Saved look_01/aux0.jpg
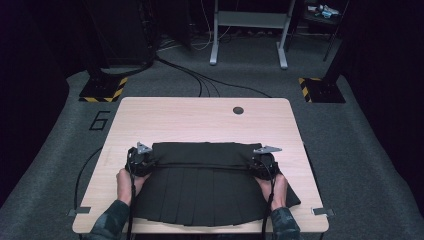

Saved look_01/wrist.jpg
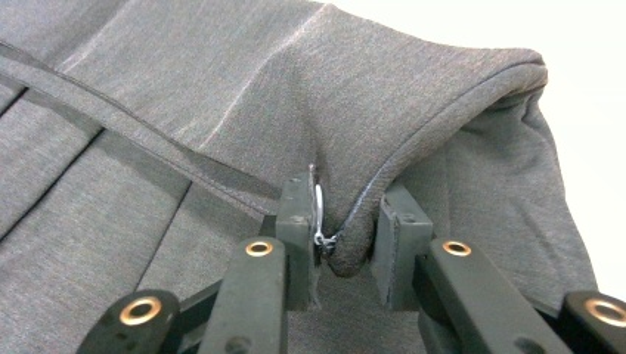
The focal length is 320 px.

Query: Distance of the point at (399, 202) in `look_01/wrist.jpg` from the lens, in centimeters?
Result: 9cm
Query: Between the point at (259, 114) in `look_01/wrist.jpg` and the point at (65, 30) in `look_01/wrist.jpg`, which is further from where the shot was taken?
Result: the point at (65, 30) in `look_01/wrist.jpg`
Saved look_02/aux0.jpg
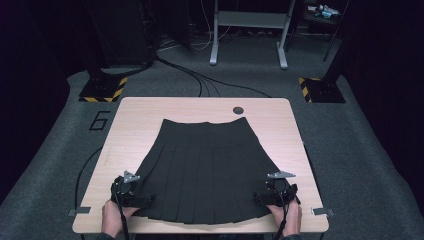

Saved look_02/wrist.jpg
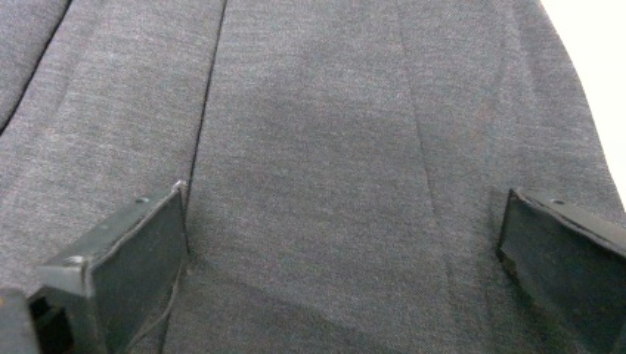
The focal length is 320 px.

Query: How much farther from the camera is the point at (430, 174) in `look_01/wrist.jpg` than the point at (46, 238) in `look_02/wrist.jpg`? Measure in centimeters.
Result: 6cm
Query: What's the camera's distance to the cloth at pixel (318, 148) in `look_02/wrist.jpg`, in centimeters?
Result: 11cm
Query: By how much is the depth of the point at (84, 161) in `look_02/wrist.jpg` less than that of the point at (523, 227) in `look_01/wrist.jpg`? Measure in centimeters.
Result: 4cm
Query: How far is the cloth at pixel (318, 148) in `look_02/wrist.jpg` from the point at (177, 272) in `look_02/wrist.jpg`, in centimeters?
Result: 5cm
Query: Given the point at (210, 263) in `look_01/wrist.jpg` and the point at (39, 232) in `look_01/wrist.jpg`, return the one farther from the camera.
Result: the point at (39, 232) in `look_01/wrist.jpg`
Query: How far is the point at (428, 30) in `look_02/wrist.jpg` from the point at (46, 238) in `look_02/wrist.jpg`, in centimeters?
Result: 16cm
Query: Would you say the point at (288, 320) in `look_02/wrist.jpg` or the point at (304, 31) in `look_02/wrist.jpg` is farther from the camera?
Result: the point at (304, 31) in `look_02/wrist.jpg`
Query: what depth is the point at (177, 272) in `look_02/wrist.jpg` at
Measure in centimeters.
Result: 8cm
